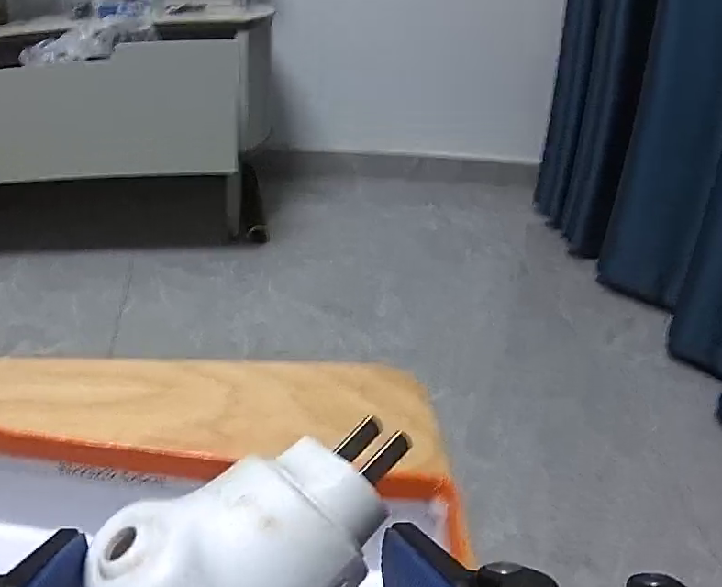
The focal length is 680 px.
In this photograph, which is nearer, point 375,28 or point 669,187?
point 669,187

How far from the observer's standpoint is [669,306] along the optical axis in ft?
4.31

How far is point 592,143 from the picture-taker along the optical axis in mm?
1391

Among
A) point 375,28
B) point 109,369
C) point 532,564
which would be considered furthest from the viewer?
point 375,28

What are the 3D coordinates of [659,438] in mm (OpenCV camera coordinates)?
(465, 206, 966)

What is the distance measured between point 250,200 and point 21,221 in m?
0.51

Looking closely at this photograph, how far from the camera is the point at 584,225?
1448mm

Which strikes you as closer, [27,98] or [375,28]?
[27,98]

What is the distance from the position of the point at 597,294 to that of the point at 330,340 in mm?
596

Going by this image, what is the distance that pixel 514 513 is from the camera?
80.7 cm

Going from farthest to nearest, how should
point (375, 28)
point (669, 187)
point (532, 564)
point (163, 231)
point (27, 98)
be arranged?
point (375, 28) → point (163, 231) → point (669, 187) → point (27, 98) → point (532, 564)

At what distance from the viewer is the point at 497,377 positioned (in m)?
1.05

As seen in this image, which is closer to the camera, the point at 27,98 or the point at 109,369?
the point at 109,369

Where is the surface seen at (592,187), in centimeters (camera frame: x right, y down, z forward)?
(50.2, -23.4, 141.0)

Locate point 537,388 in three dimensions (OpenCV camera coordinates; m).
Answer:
(0.278, 0.141, 1.042)

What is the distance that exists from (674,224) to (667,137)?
169 mm

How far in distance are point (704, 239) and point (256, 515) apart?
3.858ft

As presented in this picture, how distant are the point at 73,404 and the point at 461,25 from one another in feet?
4.86

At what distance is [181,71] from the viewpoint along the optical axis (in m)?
1.07

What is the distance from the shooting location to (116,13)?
113.5 centimetres

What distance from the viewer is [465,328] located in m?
1.17

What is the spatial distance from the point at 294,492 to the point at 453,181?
1.69 m

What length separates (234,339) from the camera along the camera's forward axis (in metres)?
1.06
